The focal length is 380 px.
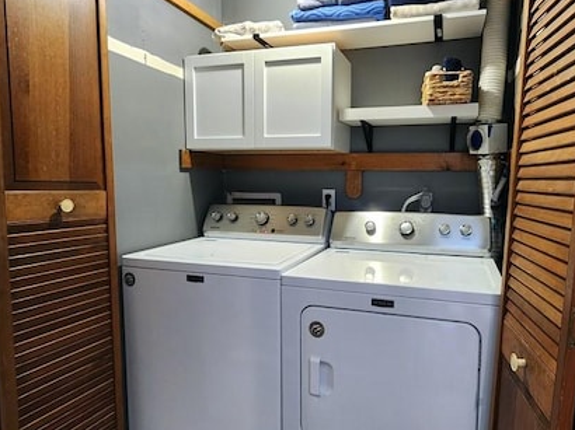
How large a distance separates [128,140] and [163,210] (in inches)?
15.1

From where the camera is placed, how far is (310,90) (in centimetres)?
181

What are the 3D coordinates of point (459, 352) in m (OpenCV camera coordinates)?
(0.57, 0.45, 1.17)

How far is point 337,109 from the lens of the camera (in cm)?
184

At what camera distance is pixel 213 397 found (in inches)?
62.6

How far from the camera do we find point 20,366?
1.33m

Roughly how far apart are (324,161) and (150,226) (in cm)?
93

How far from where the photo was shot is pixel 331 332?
1.35m

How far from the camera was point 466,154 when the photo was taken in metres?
1.78

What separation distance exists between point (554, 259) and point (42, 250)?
1503mm

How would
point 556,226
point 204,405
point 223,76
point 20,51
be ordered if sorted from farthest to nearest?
point 223,76 > point 204,405 > point 20,51 > point 556,226

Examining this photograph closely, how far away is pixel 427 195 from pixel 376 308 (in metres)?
0.87

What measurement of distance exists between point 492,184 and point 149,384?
1764 mm

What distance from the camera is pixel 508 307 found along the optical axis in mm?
1039

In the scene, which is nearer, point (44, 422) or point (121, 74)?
point (44, 422)

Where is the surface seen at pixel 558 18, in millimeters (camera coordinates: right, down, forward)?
(625, -453, 787)

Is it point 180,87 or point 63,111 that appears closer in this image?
point 63,111

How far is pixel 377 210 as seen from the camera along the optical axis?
79.6 inches

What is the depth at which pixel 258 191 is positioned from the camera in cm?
237

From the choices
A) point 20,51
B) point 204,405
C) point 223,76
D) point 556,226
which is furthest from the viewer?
point 223,76

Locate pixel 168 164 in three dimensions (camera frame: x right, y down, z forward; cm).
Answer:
(-57, -25, 201)

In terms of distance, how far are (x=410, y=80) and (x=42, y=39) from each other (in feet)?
5.17

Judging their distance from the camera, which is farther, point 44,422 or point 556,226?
point 44,422
